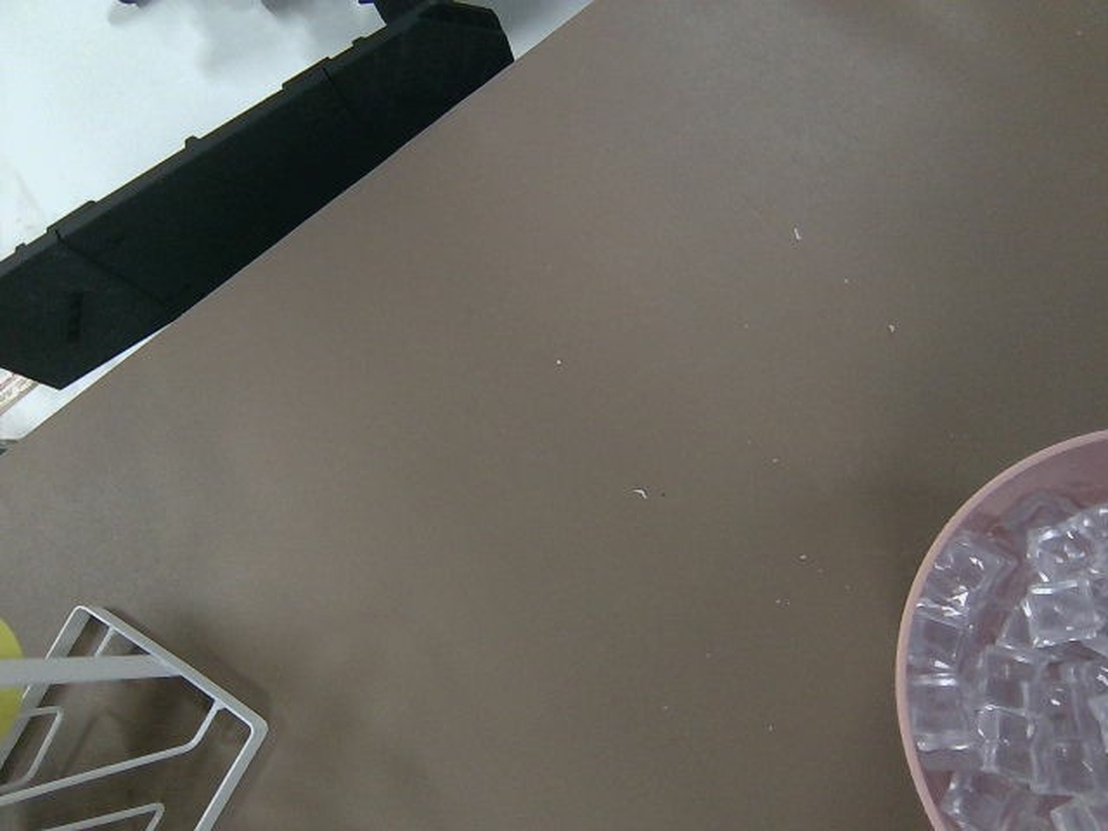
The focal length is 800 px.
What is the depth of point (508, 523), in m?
0.429
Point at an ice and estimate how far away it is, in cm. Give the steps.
Pixel: (1060, 610)
Opposite edges: (1027, 617), (1093, 605)
Apparent span = √((1093 − 1027)² + (617 − 605)²) = 67 px
Actual span ≈ 2.7 cm
Depth = focal length × actual span ÷ apparent span = 800 × 2.7 ÷ 67 = 32.2 cm
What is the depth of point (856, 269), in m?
0.430
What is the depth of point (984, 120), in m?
0.438
